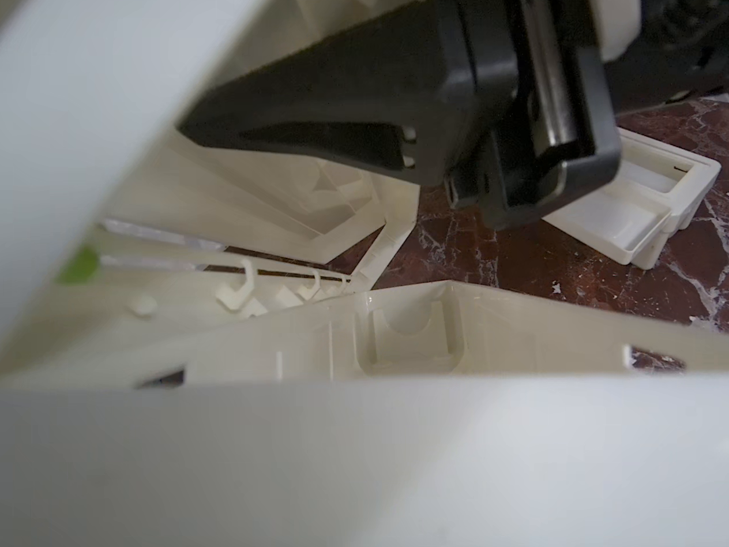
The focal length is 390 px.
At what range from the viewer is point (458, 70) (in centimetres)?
7.7

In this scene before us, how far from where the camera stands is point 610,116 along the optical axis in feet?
0.24

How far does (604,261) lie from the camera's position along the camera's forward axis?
38.3 centimetres

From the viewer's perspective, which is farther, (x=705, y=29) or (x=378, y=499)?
(x=705, y=29)

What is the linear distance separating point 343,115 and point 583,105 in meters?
0.05

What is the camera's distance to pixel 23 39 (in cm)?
5.1

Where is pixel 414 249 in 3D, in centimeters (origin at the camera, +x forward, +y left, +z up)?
(45.8, -6.3, 2.7)

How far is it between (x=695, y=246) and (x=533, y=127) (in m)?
0.42

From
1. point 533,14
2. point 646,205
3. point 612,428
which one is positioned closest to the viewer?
point 612,428

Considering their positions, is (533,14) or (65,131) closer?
(65,131)

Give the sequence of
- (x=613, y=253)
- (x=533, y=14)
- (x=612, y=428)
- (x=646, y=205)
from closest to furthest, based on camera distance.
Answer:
(x=612, y=428) → (x=533, y=14) → (x=613, y=253) → (x=646, y=205)

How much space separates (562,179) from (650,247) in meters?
0.35

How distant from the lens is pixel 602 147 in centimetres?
7.4

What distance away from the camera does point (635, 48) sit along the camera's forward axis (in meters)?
0.09

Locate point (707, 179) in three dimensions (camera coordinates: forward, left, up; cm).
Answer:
(32.2, -32.2, 8.3)

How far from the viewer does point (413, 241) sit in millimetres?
466

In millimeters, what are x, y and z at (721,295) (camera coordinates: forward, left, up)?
(328, -343, -20)

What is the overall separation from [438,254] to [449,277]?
0.04 meters

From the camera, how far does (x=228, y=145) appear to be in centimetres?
11.1

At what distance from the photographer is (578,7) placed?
0.08 m

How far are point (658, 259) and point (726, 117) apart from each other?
0.29 meters
